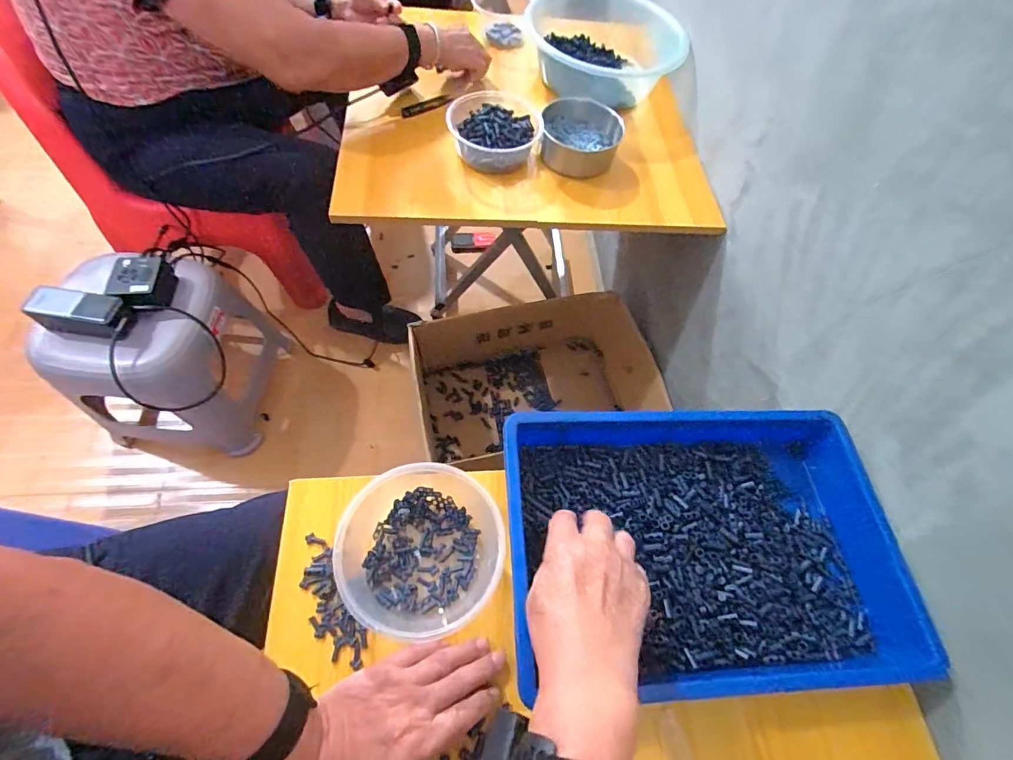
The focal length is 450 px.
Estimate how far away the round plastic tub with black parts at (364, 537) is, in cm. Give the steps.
Edge pixels: (420, 463), (420, 641)
Actual size: about 16.4 cm
Size in pixels = 641 - 463 = 178 px
Depth = focal length * actual size / size in pixels = 450 * 16.4 / 178 = 41.5 cm
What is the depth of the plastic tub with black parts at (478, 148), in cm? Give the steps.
Edge pixels: (447, 129), (543, 129)
Actual size: about 15.4 cm
Size in pixels = 543 - 447 = 96 px
Depth = focal length * actual size / size in pixels = 450 * 15.4 / 96 = 72.2 cm
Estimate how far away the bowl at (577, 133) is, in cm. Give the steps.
Edge pixels: (541, 138), (622, 138)
Actual size: about 13.1 cm
Size in pixels = 622 - 541 = 81 px
Depth = focal length * actual size / size in pixels = 450 * 13.1 / 81 = 72.8 cm
